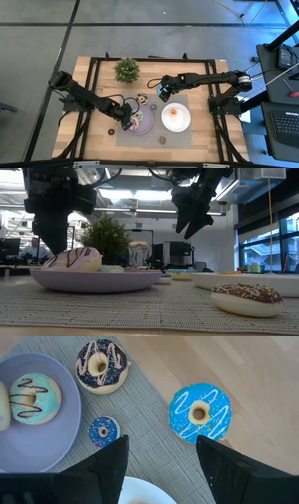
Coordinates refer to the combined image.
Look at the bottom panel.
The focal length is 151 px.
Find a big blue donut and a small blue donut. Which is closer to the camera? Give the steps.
Big blue donut: pixel (200, 412), depth: about 21.0 cm
Small blue donut: pixel (104, 431), depth: about 23.4 cm
Comparison: 21.0 < 23.4
Closer: big blue donut
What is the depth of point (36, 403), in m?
0.228
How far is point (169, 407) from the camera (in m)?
0.207
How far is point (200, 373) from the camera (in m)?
0.231
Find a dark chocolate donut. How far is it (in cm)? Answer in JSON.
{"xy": [101, 366], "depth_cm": 24.7}
